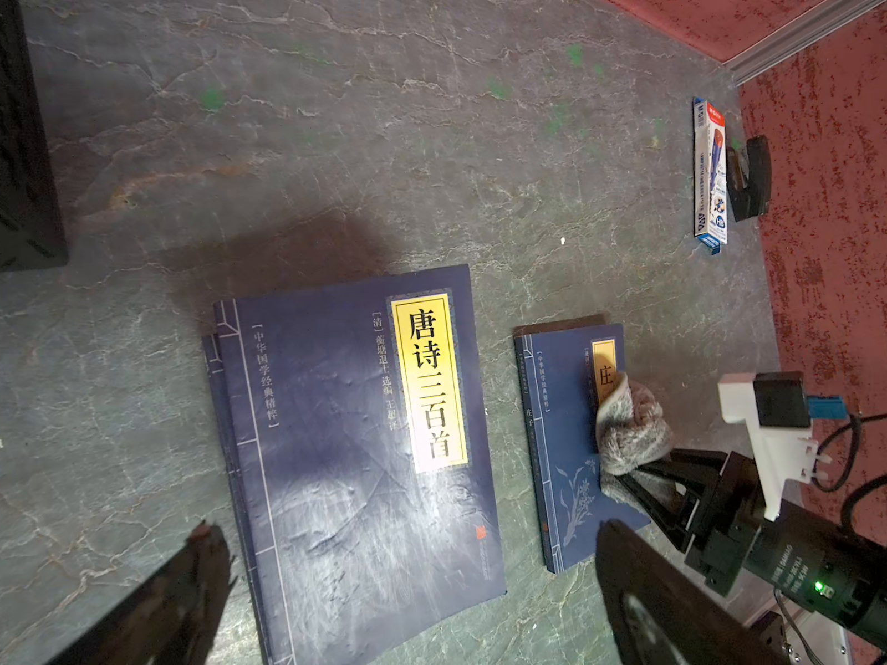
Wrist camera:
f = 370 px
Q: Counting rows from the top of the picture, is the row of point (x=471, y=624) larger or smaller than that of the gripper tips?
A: larger
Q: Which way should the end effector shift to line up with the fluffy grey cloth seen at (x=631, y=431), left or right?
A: right
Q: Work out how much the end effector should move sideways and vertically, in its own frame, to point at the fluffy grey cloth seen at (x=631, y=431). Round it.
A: 19 centimetres to the right / 13 centimetres down
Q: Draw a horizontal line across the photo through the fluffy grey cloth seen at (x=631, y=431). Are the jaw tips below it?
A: yes
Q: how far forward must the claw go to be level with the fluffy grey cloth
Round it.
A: about 18 centimetres
